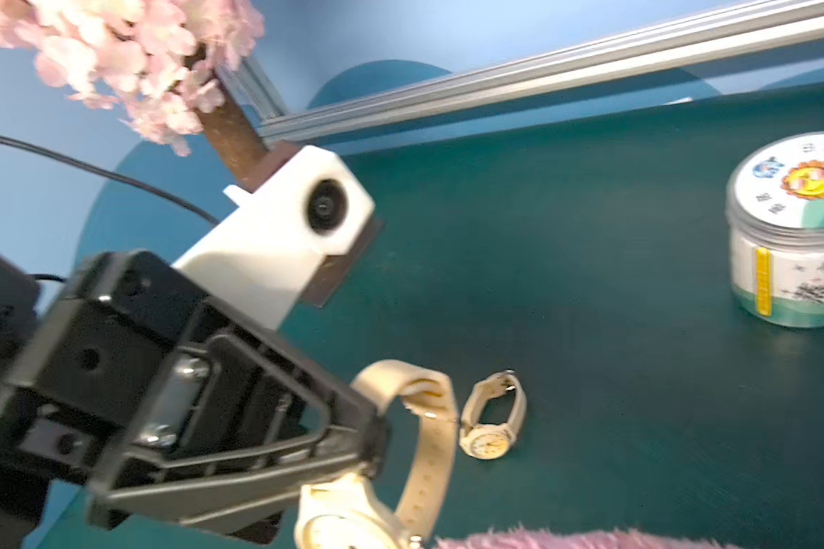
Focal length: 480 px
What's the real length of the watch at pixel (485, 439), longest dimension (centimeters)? about 7.5 cm
